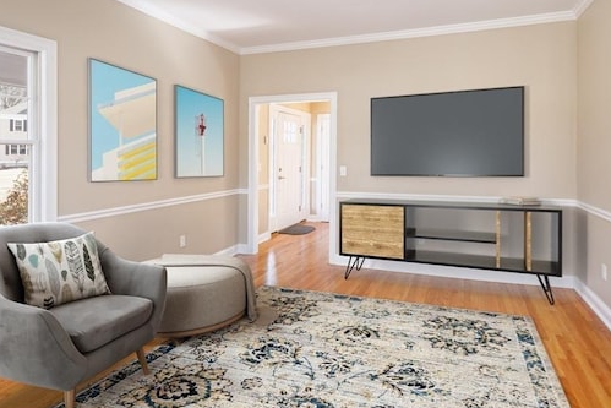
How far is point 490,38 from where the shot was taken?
13.9 feet

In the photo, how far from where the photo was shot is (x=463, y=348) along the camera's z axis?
272 cm

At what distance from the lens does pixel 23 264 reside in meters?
2.16

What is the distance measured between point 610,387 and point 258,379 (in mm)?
1887

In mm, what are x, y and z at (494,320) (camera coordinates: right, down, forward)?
(1427, 879, 3198)

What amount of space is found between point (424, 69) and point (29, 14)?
3.53m

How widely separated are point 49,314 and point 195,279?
110 centimetres

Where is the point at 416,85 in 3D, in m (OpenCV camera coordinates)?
(1.20, -1.28, 4.55)

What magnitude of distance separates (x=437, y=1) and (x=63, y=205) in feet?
11.5

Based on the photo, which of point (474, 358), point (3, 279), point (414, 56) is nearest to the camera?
point (3, 279)

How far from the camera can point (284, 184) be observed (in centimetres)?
754

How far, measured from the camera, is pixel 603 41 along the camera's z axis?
3.25 metres

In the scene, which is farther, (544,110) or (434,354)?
(544,110)

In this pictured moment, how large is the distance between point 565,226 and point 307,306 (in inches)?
103

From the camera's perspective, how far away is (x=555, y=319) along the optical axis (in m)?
3.27

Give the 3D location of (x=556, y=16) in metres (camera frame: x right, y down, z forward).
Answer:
(2.39, -1.78, 3.98)

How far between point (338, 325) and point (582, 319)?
1.90 m

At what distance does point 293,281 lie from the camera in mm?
4318

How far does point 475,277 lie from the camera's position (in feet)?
14.4

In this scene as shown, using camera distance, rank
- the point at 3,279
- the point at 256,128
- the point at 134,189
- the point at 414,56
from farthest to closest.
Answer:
the point at 256,128, the point at 414,56, the point at 134,189, the point at 3,279

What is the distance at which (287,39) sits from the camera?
4920 mm

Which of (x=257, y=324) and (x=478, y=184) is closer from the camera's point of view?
(x=257, y=324)

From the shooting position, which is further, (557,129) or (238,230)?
(238,230)
